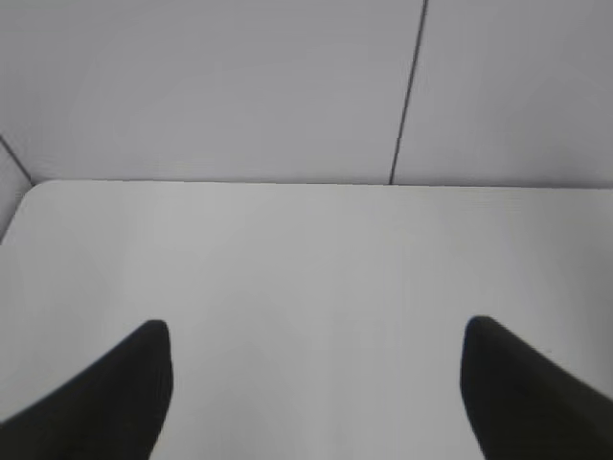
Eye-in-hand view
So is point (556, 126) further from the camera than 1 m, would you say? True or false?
false

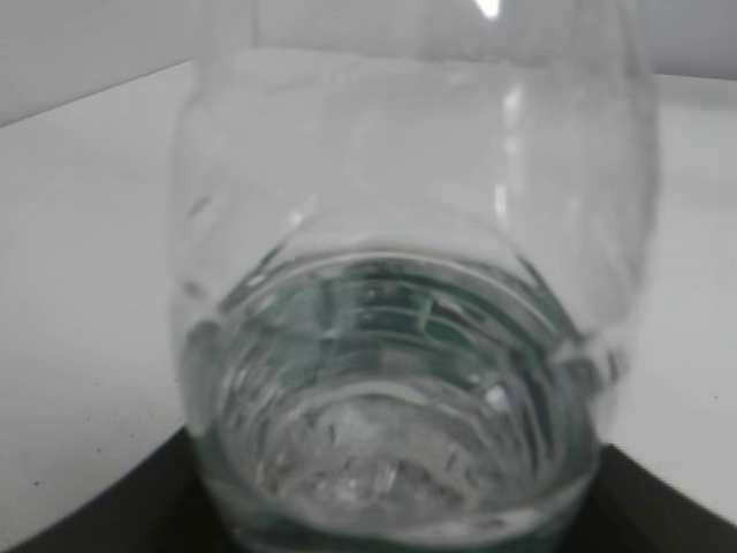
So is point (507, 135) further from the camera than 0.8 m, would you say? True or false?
false

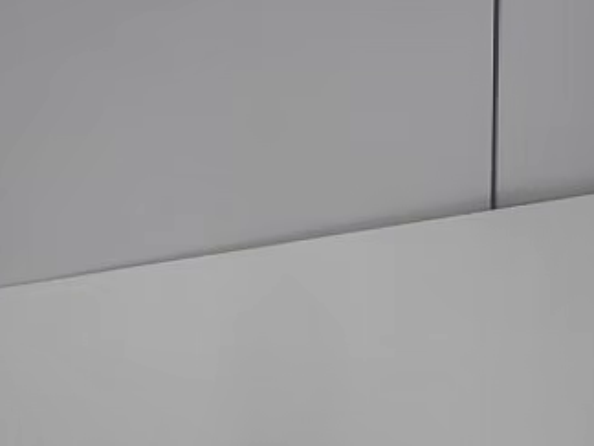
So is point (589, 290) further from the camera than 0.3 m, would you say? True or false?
true

